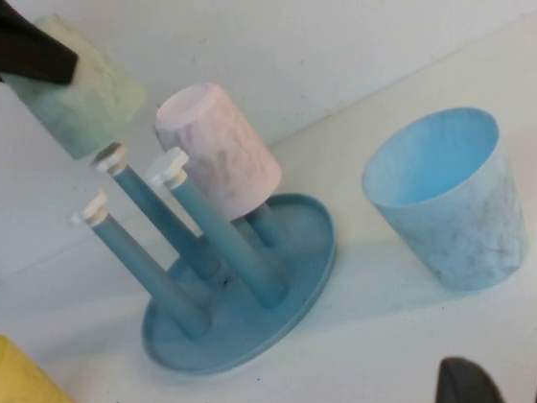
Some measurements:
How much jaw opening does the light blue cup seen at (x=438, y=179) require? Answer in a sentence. For the light blue cup seen at (x=438, y=179), the width is 70 millimetres.
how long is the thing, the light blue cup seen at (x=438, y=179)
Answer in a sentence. The longest measurement of the light blue cup seen at (x=438, y=179) is around 109 millimetres.
